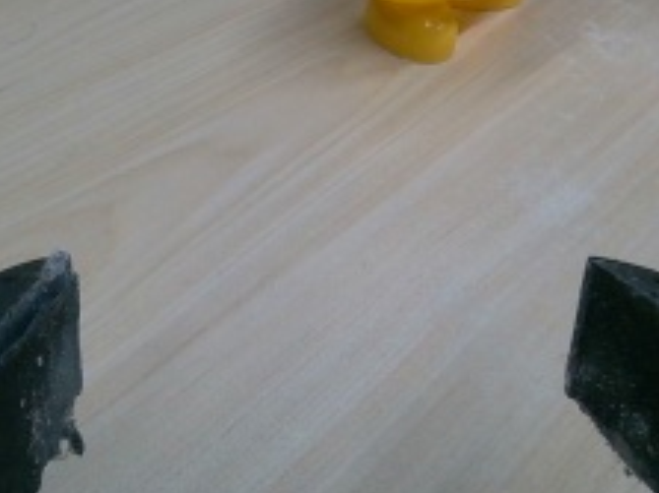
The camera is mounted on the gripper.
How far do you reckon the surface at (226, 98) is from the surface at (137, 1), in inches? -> Estimated: 4 inches.
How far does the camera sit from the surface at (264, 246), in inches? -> The depth is 8 inches.
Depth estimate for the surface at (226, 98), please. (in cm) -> 26 centimetres.
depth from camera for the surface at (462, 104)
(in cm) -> Somewhere near 26 centimetres.
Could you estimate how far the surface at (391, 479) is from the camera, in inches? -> Depth: 6 inches.
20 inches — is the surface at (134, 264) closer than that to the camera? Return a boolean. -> true
